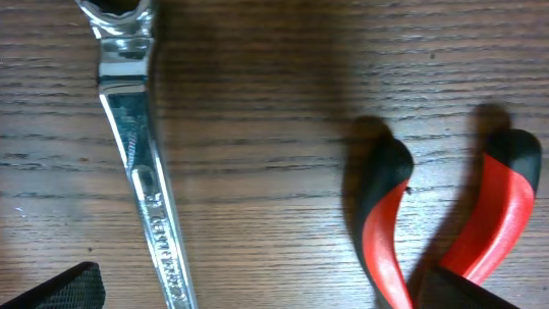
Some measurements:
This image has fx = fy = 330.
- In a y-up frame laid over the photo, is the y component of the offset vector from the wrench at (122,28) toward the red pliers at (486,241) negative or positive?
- negative
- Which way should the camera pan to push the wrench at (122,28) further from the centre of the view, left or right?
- right
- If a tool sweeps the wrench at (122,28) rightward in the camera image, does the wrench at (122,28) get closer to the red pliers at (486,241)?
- yes
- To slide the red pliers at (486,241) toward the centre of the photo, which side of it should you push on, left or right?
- right
